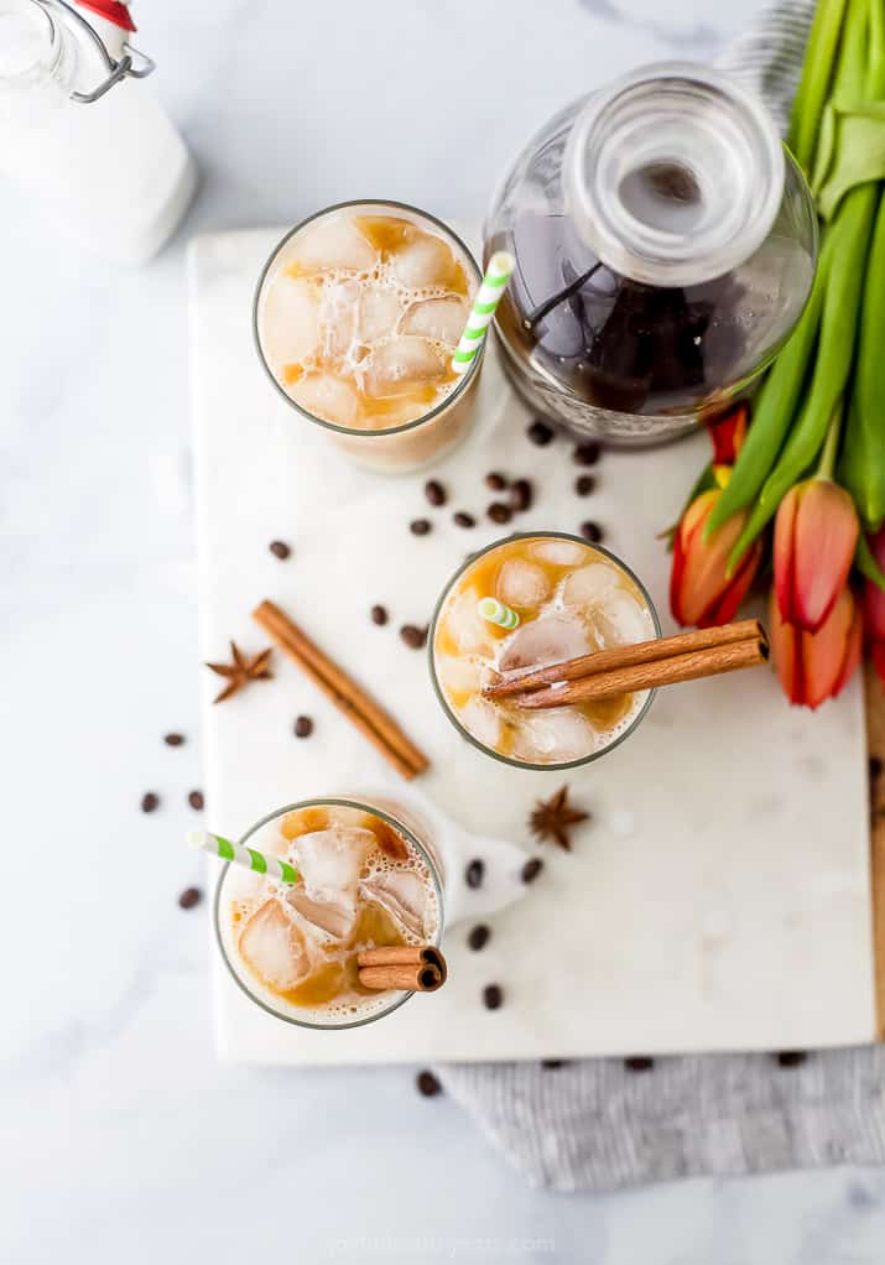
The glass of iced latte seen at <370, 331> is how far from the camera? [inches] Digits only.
25.6
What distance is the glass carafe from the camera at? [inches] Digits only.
21.1
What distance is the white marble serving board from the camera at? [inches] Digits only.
27.9
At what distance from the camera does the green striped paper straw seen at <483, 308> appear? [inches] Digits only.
21.6
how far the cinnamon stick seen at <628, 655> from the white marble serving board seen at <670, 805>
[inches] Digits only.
4.8
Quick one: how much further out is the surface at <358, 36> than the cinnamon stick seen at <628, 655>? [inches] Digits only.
5.3
